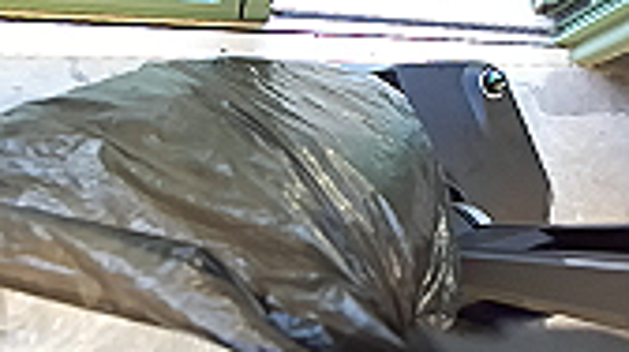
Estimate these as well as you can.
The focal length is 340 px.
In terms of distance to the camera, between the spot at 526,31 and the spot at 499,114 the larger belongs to the spot at 526,31.
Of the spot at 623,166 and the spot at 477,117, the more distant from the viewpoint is the spot at 623,166.
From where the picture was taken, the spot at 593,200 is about 43.4 inches away.
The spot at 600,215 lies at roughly 43.2 inches from the camera.
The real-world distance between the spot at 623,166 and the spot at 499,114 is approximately 37.0 inches.
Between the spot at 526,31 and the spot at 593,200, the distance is 23.2 inches.
